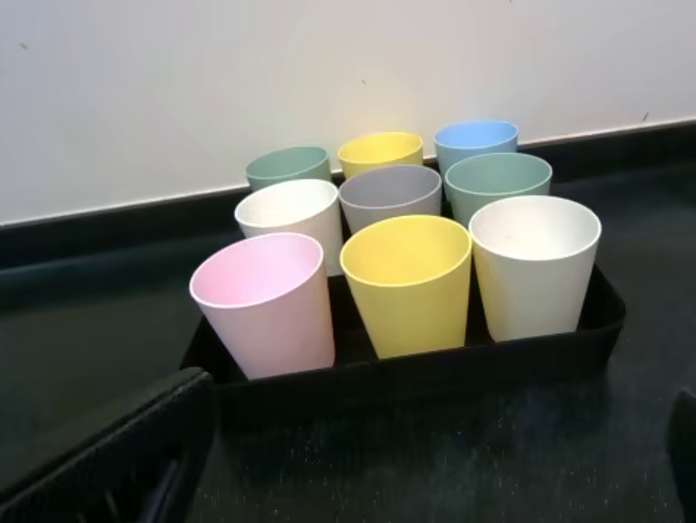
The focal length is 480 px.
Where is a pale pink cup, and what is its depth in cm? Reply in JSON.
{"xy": [263, 301], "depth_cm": 23.8}
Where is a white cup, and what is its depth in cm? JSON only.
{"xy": [535, 266], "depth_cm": 24.0}
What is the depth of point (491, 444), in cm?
25.2
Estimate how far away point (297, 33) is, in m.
0.410
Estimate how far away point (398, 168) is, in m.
0.359
